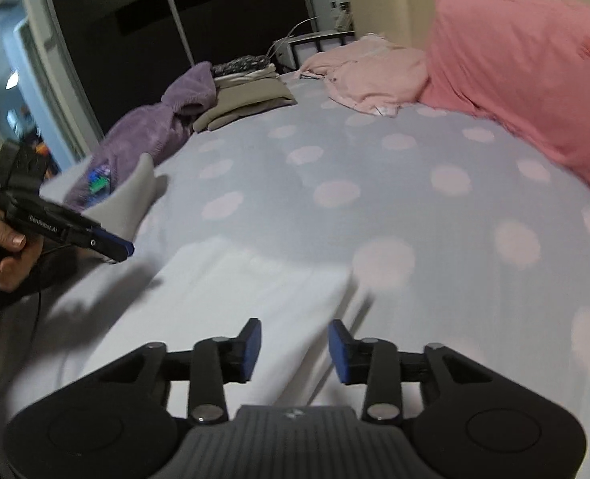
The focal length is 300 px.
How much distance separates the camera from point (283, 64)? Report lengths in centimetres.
around 135.0 centimetres
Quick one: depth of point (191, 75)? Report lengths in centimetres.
around 85.0 centimetres
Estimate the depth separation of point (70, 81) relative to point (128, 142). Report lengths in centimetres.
around 78.5 centimetres
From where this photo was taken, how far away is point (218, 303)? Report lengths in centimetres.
around 30.3 centimetres
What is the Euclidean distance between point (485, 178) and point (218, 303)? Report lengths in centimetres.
around 39.2 centimetres
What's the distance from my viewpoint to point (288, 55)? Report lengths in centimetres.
around 124.5 centimetres
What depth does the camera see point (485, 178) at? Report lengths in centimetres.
around 36.8 centimetres
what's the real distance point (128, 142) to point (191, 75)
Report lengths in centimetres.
around 34.9 centimetres
